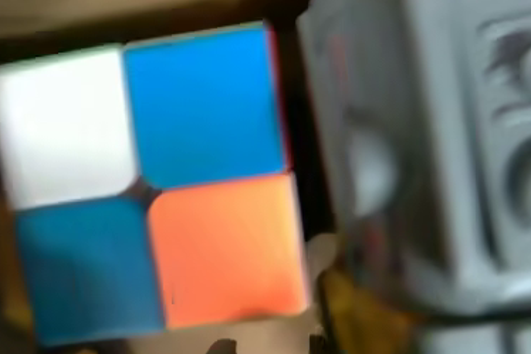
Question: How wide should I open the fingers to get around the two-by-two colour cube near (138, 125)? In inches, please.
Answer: 1.9 inches

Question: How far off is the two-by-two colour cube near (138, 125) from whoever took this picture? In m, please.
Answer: 0.078 metres

